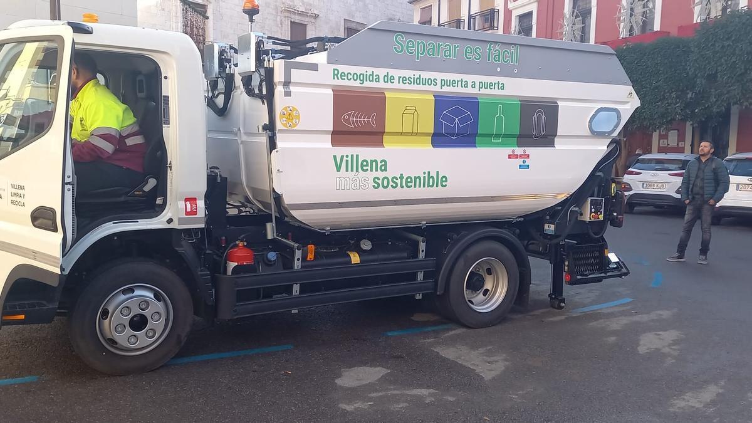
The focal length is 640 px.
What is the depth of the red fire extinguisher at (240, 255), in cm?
490.6
